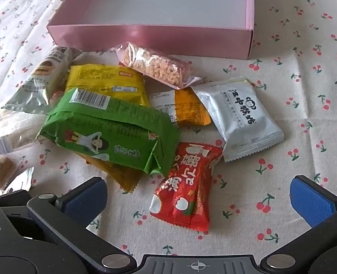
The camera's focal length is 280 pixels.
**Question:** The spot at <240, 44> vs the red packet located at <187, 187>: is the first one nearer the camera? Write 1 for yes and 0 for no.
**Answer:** 0

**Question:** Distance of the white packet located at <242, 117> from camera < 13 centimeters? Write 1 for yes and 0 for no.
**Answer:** 0

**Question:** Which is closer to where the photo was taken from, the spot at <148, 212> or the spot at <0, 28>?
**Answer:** spot at <148, 212>

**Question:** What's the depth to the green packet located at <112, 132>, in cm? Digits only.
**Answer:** 20

